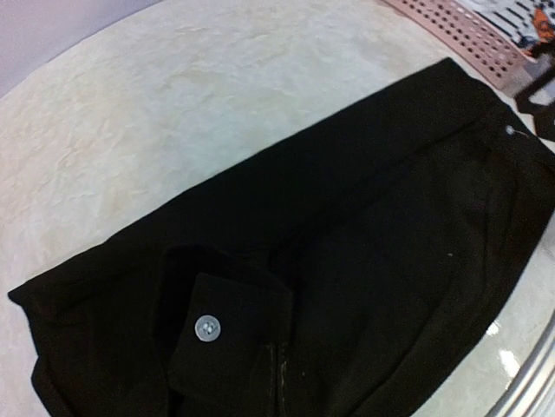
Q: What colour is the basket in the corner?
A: The basket is pink.
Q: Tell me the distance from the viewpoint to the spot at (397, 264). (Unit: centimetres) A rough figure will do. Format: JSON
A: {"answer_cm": 23}
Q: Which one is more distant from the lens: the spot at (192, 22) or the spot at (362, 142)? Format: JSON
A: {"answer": "spot at (192, 22)"}
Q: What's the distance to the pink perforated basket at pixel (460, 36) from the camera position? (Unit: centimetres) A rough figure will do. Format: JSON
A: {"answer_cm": 34}
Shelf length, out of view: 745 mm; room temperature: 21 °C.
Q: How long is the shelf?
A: 745 mm
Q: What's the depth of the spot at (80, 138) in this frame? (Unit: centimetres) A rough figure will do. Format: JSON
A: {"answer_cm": 28}
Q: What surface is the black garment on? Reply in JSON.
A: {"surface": "pale, mottled, glossy tabletop"}
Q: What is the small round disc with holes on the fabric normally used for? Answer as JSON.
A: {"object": "button", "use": "fastening clothing"}
